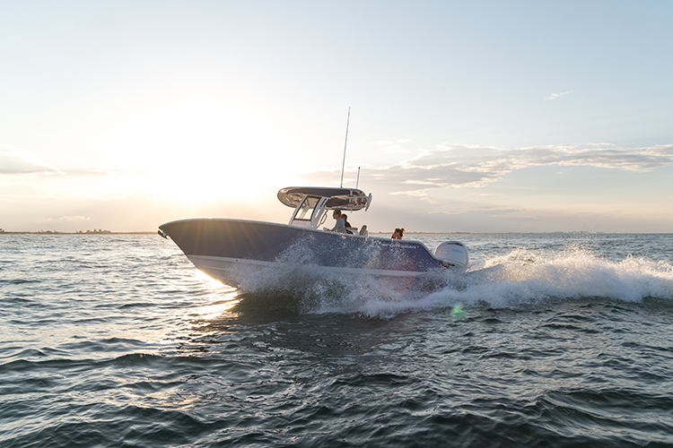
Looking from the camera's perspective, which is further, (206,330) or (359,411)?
(206,330)

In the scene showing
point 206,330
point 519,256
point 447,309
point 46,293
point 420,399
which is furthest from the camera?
point 519,256

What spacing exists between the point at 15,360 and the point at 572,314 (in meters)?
10.4

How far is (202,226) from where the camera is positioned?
928 centimetres

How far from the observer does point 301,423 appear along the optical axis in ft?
11.8

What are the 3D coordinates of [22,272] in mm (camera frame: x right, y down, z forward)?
(-14334, 2235, 17281)

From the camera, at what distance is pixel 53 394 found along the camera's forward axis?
4.27 metres

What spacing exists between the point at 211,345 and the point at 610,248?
132 feet

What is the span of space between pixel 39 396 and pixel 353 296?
665cm

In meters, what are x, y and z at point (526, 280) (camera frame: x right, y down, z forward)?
(5.70, 1.68, 11.35)

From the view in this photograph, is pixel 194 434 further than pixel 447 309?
No

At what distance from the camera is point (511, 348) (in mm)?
5930

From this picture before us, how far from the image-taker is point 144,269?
68.3ft

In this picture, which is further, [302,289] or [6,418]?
[302,289]

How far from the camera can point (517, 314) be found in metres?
8.66

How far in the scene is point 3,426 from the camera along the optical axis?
3559 mm

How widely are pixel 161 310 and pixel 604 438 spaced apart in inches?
358

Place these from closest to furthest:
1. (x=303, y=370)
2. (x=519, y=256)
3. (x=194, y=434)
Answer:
(x=194, y=434), (x=303, y=370), (x=519, y=256)

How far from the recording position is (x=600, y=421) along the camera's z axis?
361 cm

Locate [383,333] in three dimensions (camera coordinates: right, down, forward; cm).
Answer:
(87, 204, 702)

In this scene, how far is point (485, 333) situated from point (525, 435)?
3764 millimetres

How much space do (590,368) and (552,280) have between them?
7047mm

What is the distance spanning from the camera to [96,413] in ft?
12.5
